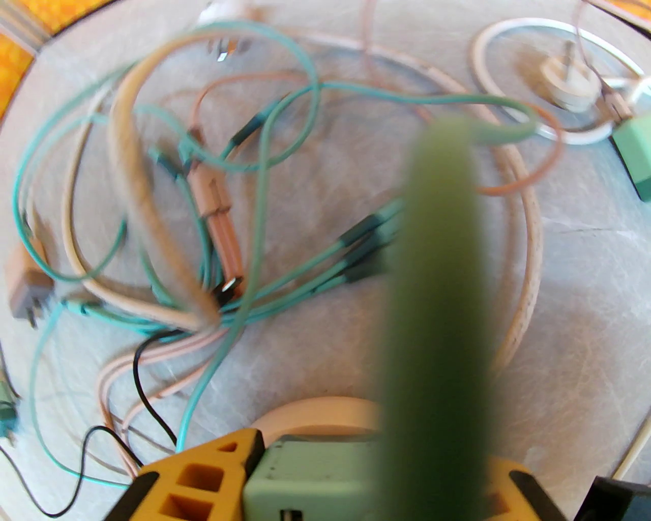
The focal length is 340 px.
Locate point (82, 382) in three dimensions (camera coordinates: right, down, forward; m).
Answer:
(-0.155, 0.070, 0.165)

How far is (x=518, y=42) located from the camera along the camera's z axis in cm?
14.6

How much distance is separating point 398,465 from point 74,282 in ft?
0.693

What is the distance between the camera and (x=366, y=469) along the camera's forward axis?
0.068 m

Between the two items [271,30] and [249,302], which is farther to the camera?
[271,30]

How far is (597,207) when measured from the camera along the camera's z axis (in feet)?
0.423

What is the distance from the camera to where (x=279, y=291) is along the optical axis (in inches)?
5.87

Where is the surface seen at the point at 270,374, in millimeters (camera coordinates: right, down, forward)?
(-24, 45, 146)

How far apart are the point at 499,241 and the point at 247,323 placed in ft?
0.386

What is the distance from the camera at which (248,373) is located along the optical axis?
0.148m

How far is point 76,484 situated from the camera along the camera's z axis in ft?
0.520

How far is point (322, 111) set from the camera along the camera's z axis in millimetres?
158

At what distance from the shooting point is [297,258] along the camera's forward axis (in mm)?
150

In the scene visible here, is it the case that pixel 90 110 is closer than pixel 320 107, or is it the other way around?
pixel 320 107

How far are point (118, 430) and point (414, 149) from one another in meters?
0.223

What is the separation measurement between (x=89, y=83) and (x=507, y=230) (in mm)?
328

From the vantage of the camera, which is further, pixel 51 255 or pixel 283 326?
pixel 51 255

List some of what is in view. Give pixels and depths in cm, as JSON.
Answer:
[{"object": "pale green plug", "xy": [304, 484], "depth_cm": 6.1}]
